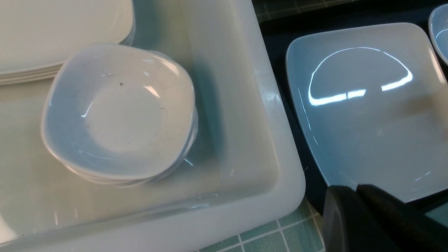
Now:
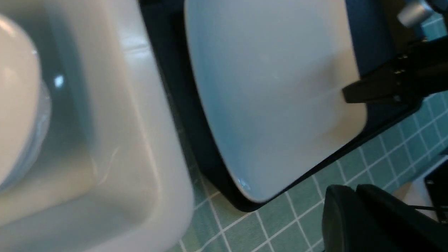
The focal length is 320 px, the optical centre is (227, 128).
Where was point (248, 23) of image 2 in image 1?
[348, 65]
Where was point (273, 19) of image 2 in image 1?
[372, 61]
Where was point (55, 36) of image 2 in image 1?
[199, 79]
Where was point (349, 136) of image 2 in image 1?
out of view
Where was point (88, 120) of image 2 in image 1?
[218, 139]
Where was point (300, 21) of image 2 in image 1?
[399, 62]
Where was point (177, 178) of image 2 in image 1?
[291, 167]
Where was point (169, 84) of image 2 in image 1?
hidden
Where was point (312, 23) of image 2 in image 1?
[412, 63]
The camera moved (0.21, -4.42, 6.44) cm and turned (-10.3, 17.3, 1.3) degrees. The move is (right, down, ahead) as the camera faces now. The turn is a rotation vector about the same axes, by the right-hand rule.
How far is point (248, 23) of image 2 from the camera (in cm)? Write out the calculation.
Same point in image 1: (348, 65)
Lens distortion: small
Without the rotation = (348, 65) rotated by (10.3, -17.3, -1.3) degrees = (247, 7)
Disparity in y = 7 - 23 = -16 px
Pixels from centre = 7 - 128 = -121 px
Depth = (focal length * move down - pixels from centre * move ahead) / disparity = (320 * (-4.42) - (-121) * 6.44) / (-16) = (-1414.4 - (-779.24)) / (-16) = -635.16 / (-16) = 39.7 cm
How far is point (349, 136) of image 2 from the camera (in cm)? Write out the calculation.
Same point in image 1: out of view, so can't triangulate
Estimated depth ~ 45.1 cm
